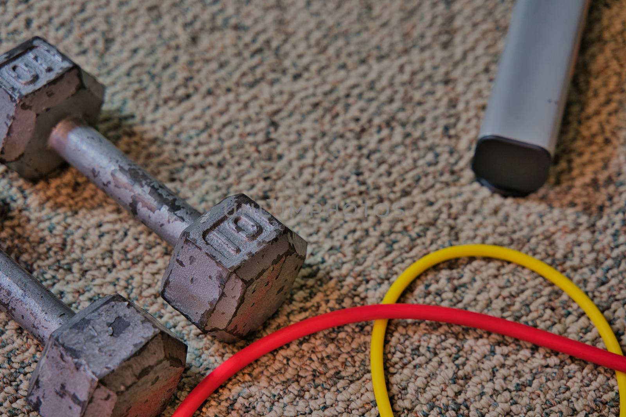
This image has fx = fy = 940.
The real width of the metal tube seen at [122, 179] is roughly 2.7 centimetres.
The real width of the hexagonal weight end seen at [232, 268] is roughly 8.0 centimetres.
The real width of the black rubber end cap is roughly 5.3 centimetres.
Of the black rubber end cap and the hexagonal weight end seen at [232, 268], the camera is closer to the hexagonal weight end.
